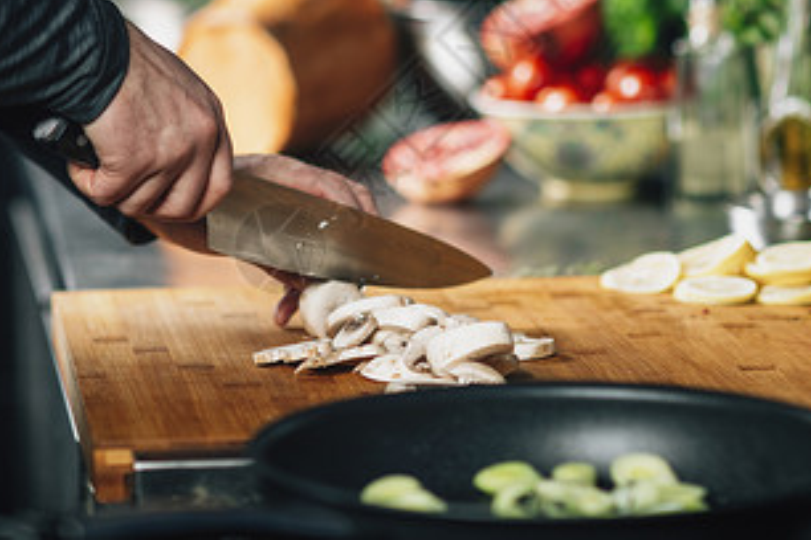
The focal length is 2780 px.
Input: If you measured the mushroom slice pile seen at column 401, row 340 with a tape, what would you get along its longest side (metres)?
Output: 0.18
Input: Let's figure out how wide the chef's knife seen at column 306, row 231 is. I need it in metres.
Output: 0.04
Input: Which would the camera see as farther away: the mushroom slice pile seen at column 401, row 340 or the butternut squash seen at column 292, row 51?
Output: butternut squash
